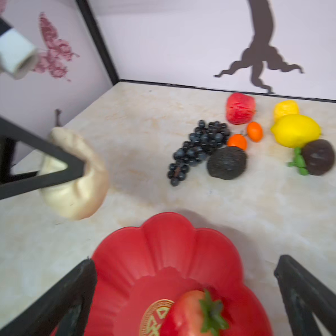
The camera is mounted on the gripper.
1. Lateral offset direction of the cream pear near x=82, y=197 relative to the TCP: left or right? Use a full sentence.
For alignment with the cream pear near x=82, y=197, the direction of travel is left.
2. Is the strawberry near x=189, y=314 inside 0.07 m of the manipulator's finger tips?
no
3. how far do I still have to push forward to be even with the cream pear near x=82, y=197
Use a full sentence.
In the gripper's forward direction, the gap from the tips to the cream pear near x=82, y=197 measures 3.4 in.
